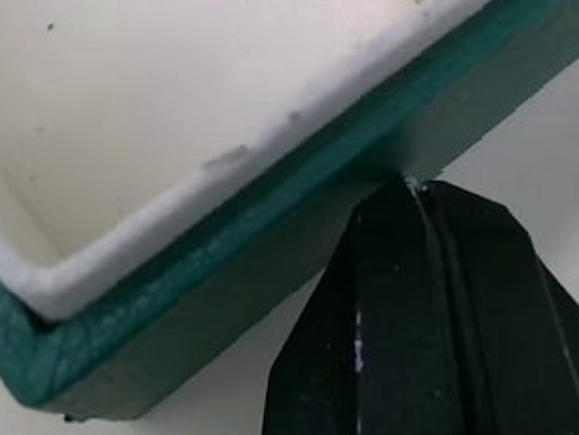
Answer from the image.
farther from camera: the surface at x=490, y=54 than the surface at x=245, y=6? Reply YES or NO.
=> NO
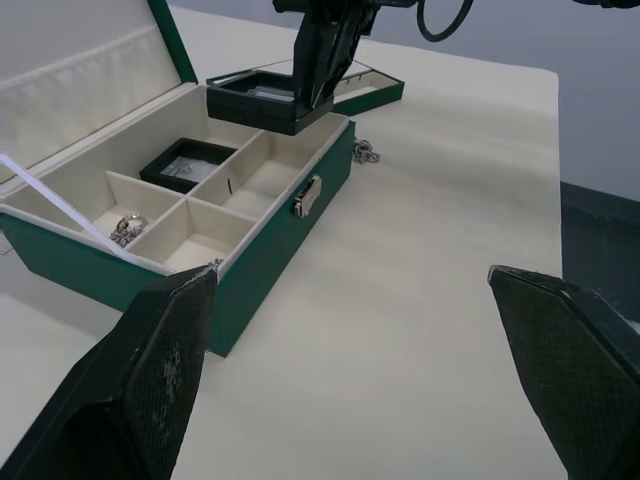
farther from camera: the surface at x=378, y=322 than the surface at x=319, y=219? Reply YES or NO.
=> NO
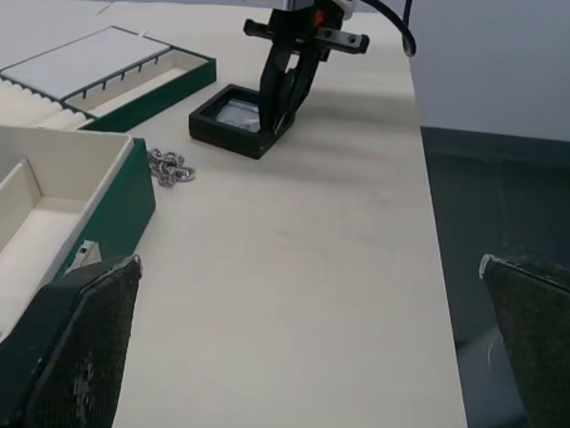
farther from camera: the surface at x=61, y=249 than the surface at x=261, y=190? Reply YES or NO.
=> NO
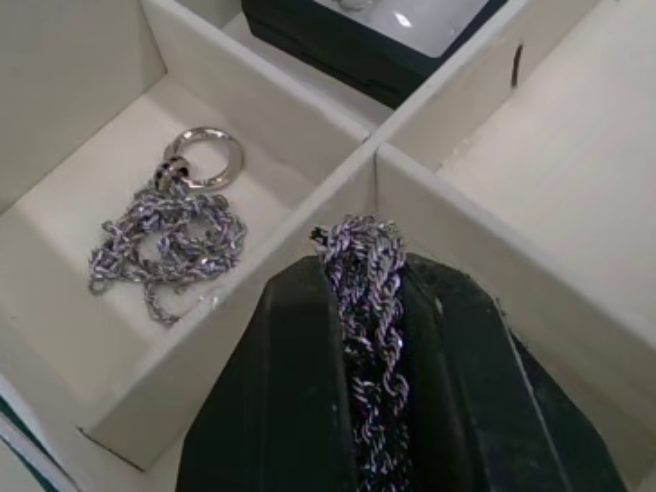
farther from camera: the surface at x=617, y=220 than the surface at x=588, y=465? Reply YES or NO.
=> YES
